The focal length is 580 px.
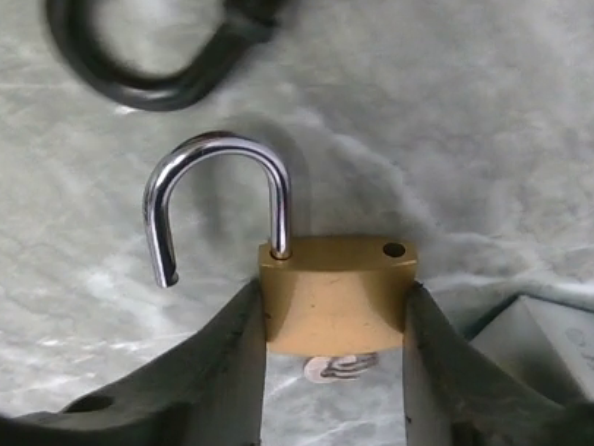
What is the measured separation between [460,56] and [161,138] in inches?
2.45

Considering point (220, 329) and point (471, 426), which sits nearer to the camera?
point (471, 426)

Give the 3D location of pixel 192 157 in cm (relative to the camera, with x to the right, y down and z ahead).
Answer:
(-2.0, -1.3, 11.4)

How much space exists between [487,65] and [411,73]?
1.5 cm

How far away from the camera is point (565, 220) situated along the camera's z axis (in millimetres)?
140

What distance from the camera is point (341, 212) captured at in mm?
135

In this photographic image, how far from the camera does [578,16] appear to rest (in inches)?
4.18

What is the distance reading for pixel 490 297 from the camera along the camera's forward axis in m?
0.158

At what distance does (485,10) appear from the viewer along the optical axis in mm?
105

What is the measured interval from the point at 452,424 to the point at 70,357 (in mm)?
126

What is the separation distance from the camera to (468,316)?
0.534 feet

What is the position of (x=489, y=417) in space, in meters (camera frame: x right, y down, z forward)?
(0.023, 0.023, 0.065)

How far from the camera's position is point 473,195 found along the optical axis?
13.4 cm

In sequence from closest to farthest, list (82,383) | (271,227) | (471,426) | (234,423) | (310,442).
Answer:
(471,426) < (234,423) < (271,227) < (82,383) < (310,442)

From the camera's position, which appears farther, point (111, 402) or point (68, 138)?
point (68, 138)

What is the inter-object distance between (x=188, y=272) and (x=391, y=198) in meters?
0.053

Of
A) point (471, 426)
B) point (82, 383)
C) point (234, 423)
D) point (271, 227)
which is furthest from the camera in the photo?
point (82, 383)

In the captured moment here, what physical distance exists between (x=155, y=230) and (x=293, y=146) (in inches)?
1.31

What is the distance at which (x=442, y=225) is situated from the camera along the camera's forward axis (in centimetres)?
13.9

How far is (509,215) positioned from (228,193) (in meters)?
0.068

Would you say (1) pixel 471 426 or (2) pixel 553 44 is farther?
(2) pixel 553 44

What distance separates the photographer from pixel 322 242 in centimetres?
13.7

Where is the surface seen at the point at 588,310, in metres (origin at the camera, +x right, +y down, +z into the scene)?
(0.087, 0.026, 0.163)
